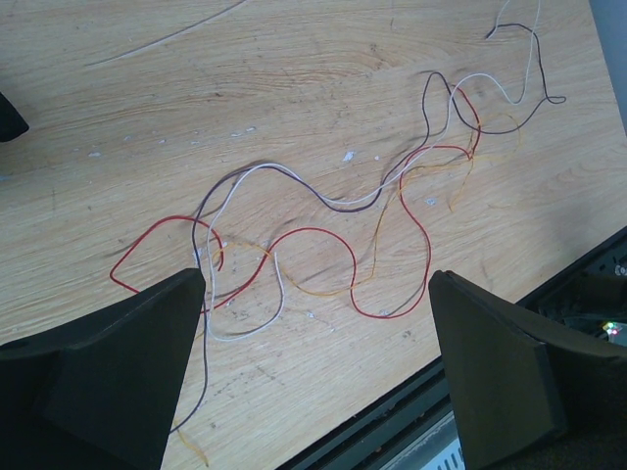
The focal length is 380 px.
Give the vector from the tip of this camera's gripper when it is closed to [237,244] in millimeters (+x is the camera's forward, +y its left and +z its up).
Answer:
(196, 62, 10)

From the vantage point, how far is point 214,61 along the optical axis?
0.35 meters

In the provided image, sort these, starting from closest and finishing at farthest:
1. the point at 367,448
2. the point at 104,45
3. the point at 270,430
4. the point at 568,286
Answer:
the point at 104,45 → the point at 270,430 → the point at 367,448 → the point at 568,286

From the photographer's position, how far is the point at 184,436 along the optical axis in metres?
0.32

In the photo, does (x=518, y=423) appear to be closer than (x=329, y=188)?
Yes

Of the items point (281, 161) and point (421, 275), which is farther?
point (421, 275)

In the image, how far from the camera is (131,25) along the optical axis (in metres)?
0.32

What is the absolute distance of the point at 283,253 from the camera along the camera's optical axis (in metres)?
0.36

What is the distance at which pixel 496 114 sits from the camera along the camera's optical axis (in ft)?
1.64

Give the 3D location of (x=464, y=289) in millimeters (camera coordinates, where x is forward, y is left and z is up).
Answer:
(116, -46, -16)

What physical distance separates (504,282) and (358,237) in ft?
0.73

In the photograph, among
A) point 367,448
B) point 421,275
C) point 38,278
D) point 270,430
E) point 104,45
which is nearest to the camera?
point 38,278

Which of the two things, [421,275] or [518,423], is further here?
[421,275]

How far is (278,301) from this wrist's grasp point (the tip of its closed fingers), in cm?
21.5

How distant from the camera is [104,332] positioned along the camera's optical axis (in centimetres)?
8.4

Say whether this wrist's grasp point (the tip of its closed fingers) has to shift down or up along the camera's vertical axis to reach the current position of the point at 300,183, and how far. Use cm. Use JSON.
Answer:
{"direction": "up", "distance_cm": 6.9}

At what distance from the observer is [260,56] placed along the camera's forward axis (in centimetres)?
36.5

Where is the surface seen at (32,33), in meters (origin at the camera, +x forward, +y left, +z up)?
(0.288, 0.213, 0.153)

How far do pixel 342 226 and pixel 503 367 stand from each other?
0.31 meters

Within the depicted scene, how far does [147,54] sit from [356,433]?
40.3cm

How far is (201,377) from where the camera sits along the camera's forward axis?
0.33 metres

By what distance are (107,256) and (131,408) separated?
24.0cm

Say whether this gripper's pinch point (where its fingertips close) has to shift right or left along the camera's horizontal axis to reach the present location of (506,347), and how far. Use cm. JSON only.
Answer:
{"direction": "right", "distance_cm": 5.1}

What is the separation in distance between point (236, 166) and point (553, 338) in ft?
1.01

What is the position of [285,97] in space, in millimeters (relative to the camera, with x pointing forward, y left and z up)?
(374, 28, 135)

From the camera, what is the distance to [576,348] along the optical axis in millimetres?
70

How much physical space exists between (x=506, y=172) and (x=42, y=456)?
0.54m
